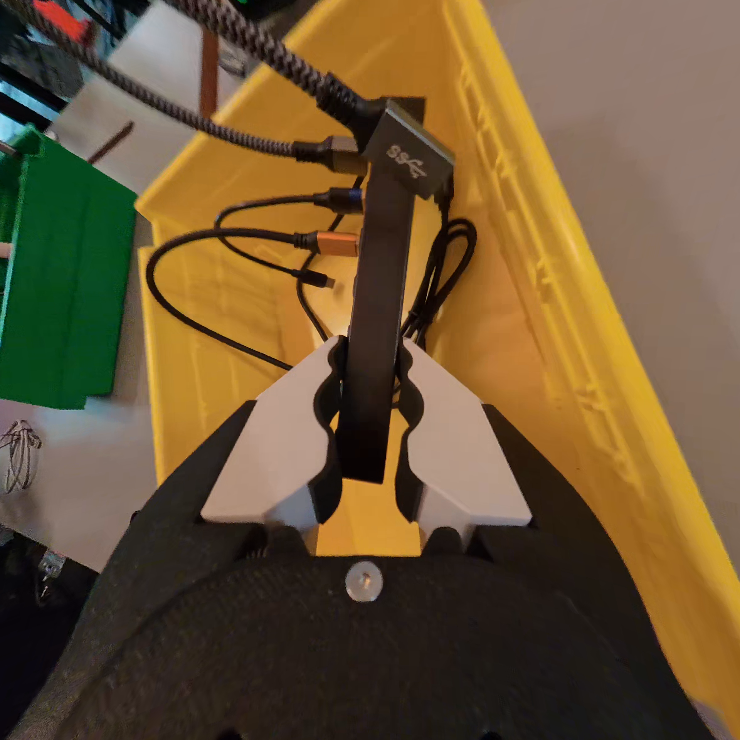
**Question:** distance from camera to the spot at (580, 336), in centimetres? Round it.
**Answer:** I'd estimate 10 centimetres.

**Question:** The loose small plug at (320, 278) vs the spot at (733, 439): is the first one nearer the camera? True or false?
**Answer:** False

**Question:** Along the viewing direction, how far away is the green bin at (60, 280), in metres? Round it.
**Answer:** Somewhere near 0.34 metres.

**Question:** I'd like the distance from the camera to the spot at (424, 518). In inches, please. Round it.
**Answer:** 3 inches or so.

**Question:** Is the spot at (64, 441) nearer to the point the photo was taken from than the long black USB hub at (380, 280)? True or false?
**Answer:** False

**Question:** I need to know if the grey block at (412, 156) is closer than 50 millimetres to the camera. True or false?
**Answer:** False

